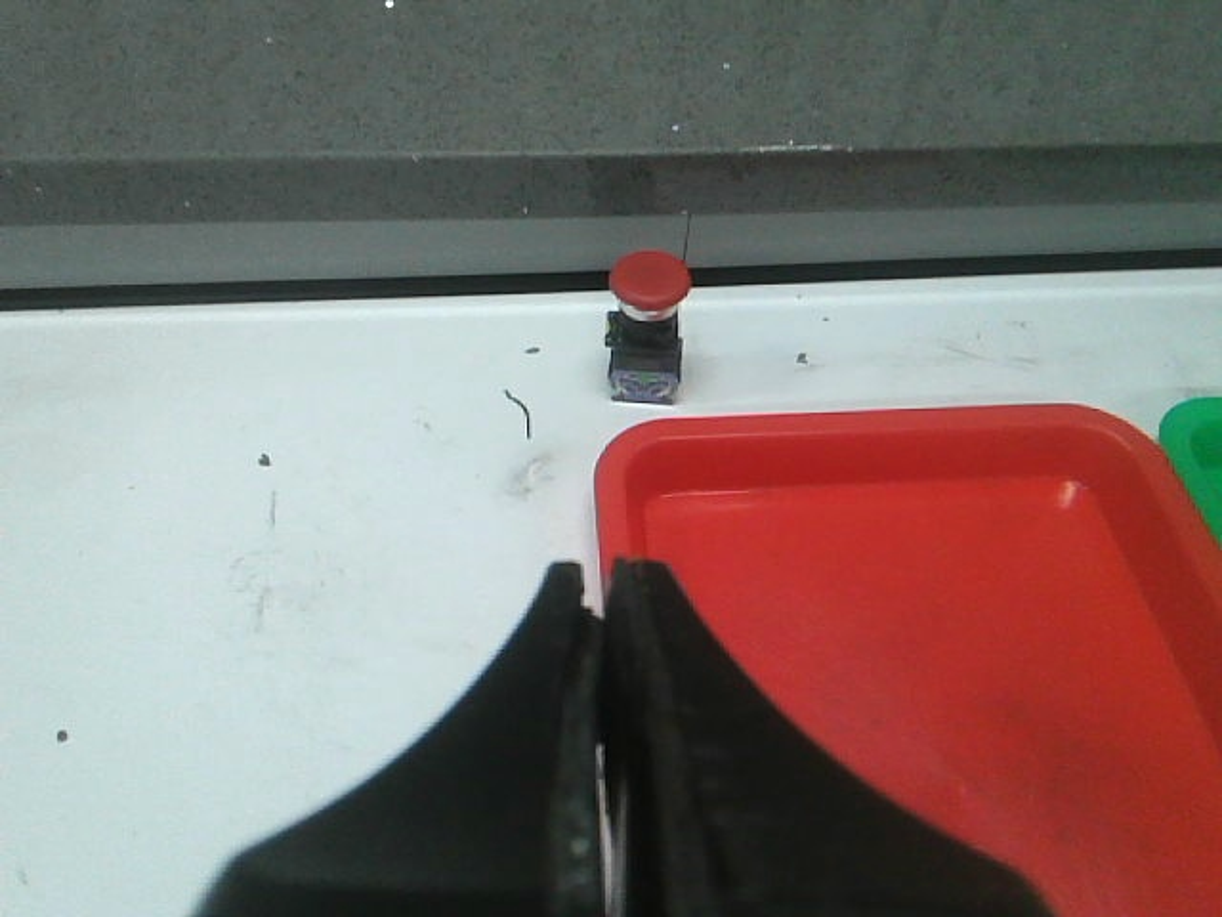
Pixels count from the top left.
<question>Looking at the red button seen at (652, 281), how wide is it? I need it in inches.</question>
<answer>Best guess: 1.5 in.</answer>
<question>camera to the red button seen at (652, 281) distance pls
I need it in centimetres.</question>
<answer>The red button seen at (652, 281) sits about 43.5 cm away.</answer>
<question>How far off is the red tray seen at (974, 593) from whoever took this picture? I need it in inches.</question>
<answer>The depth is 16.3 in.</answer>
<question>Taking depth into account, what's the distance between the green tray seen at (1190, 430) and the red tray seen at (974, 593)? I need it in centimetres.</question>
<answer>Close to 13.6 cm.</answer>
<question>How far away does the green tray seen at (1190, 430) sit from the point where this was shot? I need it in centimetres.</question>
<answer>Looks like 44.4 cm.</answer>
